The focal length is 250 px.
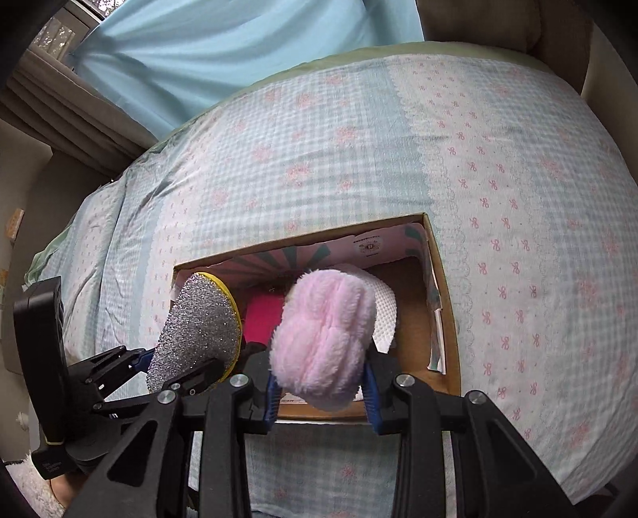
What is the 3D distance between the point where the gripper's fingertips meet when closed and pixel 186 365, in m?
0.108

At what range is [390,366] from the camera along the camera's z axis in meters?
0.088

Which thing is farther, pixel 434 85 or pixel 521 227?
pixel 434 85

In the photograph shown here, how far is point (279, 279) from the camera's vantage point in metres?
0.330

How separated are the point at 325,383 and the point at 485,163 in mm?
368

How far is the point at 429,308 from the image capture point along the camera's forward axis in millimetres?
247

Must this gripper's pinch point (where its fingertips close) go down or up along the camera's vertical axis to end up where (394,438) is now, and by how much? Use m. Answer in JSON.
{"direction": "down", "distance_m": 0.159}

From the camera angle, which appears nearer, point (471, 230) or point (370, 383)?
point (370, 383)

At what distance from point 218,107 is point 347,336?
2.485ft

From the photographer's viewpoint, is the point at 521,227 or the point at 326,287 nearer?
the point at 326,287

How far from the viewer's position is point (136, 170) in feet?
2.286

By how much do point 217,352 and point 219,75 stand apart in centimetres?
104.0

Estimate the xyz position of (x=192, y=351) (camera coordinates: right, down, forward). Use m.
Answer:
(-0.095, 0.058, 0.157)

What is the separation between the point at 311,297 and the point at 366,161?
31.6cm

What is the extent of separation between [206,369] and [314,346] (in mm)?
117

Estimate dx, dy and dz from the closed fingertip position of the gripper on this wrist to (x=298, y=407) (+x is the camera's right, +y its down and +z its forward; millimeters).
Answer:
(-21, 88, 72)

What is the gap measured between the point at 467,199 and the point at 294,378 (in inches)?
12.43

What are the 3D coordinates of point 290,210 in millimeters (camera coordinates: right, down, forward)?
(-46, -97, 369)

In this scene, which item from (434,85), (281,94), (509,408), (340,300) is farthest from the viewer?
(281,94)

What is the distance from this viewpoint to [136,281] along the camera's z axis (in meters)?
0.498

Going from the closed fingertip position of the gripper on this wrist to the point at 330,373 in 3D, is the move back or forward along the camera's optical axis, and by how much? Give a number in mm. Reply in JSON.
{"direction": "back", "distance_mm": 45}

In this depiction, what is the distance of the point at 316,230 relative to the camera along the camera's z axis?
34.5 centimetres

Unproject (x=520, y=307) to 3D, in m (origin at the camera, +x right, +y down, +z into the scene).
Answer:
(0.242, 0.042, 0.220)

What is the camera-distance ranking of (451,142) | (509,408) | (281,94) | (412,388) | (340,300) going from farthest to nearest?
(281,94) > (451,142) > (509,408) > (340,300) > (412,388)

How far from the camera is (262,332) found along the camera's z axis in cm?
28.5

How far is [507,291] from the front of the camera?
23.2cm

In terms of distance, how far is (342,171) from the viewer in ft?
1.163
